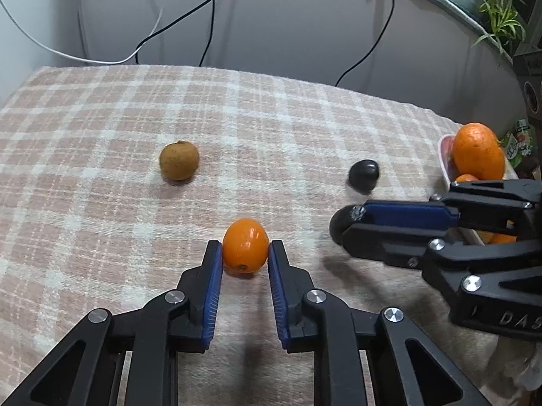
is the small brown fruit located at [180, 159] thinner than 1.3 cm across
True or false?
False.
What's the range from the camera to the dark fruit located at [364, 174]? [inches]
Around 6.8 in.
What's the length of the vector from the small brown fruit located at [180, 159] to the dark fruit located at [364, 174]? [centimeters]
~12.8 cm
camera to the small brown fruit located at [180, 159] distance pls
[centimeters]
Roughly 15.0 cm.
